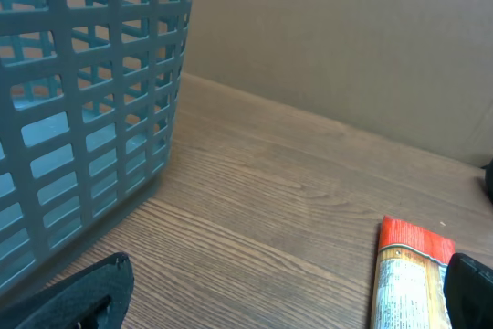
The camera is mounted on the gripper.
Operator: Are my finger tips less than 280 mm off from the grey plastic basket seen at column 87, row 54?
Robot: Yes.
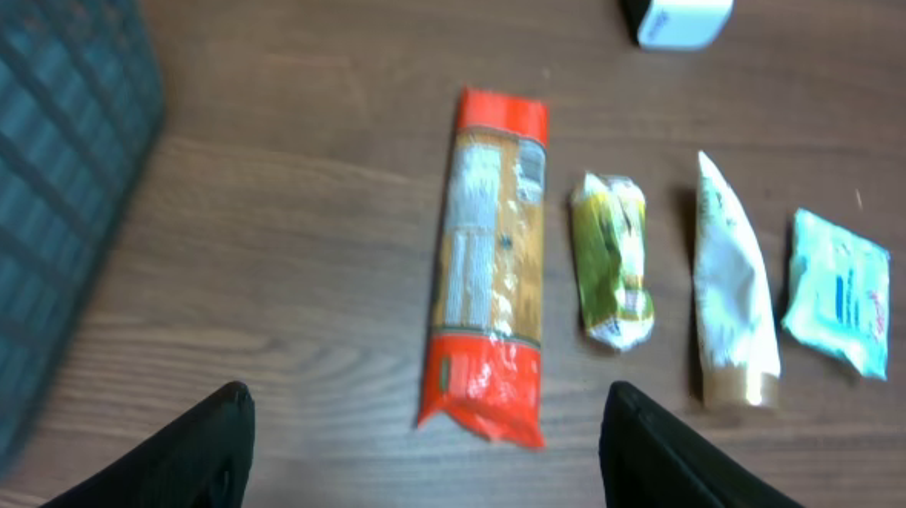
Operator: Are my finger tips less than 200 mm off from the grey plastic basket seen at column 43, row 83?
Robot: No.
